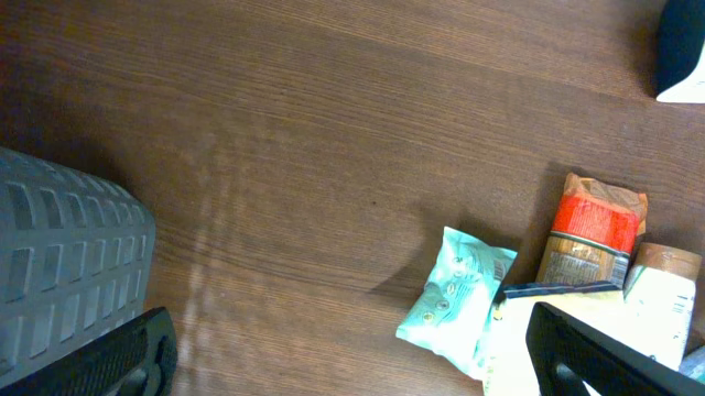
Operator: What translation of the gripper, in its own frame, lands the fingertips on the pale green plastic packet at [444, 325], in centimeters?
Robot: right 8.4, then down 17.9, then forward 17.6
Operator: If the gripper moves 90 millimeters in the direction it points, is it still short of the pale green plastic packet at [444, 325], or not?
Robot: Yes
